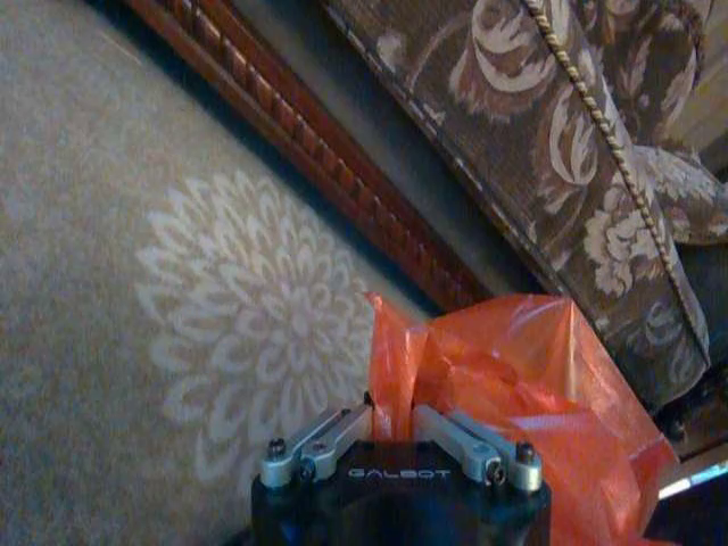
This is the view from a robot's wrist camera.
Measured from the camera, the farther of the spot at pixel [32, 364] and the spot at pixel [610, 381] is the spot at pixel [32, 364].
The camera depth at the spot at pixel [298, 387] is 20 in.
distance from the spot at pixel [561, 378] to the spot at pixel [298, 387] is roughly 14 in
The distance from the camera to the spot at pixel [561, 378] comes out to 9 in.
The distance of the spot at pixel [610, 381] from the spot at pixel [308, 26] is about 18 in.
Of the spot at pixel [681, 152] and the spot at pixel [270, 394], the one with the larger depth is the spot at pixel [681, 152].
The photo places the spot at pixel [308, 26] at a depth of 19 in.
